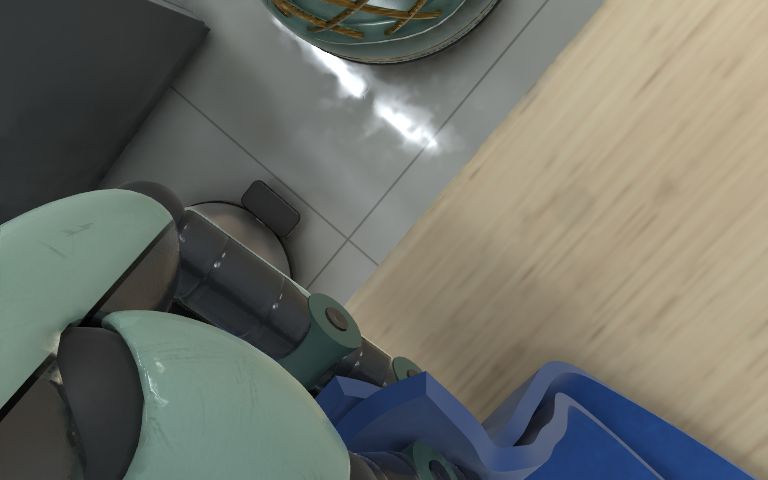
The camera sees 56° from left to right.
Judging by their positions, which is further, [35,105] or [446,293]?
[35,105]

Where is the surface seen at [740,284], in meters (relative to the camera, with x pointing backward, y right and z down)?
(-0.204, 0.100, 0.013)

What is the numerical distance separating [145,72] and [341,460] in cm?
105.2

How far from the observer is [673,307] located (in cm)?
20.7

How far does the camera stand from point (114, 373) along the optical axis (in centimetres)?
7.5

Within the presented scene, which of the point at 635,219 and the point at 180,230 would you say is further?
the point at 635,219

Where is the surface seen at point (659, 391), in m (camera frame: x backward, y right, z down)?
(-0.211, 0.081, 0.044)

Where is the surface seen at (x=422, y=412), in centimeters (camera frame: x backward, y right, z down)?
(-11.8, 0.6, 2.8)

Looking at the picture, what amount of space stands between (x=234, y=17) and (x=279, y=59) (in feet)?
0.318

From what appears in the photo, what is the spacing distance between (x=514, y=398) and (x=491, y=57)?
0.957 metres

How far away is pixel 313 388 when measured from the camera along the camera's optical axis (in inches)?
5.40

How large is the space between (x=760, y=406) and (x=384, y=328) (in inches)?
4.36

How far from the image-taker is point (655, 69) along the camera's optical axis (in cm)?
19.9

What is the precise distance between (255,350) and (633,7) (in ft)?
0.519

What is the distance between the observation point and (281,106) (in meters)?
1.137

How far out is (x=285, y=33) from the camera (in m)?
1.120

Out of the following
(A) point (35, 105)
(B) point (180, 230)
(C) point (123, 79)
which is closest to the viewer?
(B) point (180, 230)

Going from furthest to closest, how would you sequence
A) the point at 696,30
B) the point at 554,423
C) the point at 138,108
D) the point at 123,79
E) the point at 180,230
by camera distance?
the point at 138,108
the point at 123,79
the point at 696,30
the point at 554,423
the point at 180,230

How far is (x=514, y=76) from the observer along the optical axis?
1.073 m

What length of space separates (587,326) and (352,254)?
94.5cm

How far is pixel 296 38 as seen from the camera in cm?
111.9

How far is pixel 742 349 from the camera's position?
0.206 metres

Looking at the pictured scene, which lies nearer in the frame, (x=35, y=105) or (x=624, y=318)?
(x=624, y=318)
